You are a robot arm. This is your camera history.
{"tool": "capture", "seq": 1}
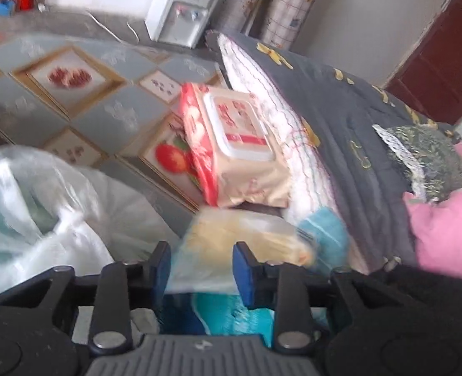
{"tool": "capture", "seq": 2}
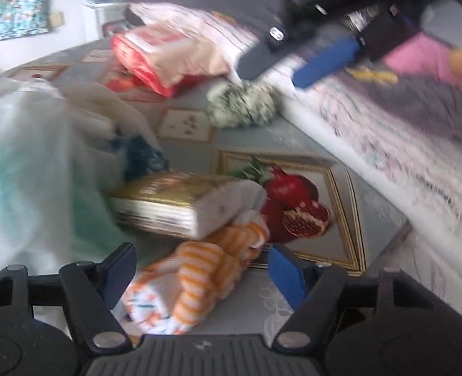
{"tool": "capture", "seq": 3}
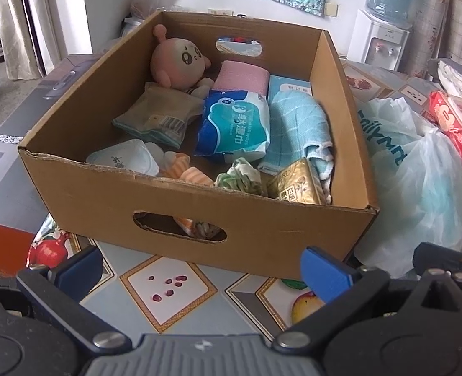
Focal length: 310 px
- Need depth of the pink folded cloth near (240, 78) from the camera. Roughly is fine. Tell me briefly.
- 50 centimetres, roughly.
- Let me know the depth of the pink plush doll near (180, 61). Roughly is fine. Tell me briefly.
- Roughly 46 centimetres.
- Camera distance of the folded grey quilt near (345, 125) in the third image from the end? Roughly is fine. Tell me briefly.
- Estimated at 58 centimetres.
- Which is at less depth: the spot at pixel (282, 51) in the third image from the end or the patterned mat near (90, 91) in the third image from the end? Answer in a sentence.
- I'd say the patterned mat near (90, 91) in the third image from the end.
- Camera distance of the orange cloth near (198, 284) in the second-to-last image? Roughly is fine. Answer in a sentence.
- Its depth is about 17 centimetres.
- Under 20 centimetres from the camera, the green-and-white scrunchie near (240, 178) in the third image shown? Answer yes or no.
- No.
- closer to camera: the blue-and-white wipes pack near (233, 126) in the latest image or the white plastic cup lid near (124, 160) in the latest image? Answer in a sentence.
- It looks like the white plastic cup lid is nearer.
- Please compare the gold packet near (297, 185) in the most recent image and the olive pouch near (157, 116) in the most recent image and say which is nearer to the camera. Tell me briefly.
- The gold packet, I think.
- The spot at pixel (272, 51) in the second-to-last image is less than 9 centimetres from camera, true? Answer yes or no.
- No.
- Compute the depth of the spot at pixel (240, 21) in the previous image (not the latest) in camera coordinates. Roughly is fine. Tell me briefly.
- Depth: 54 centimetres.
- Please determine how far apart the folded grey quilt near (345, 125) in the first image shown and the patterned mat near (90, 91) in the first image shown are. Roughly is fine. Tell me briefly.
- Looks like 46 centimetres.
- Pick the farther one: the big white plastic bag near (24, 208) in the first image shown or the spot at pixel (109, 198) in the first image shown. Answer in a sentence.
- The spot at pixel (109, 198) in the first image shown is deeper.
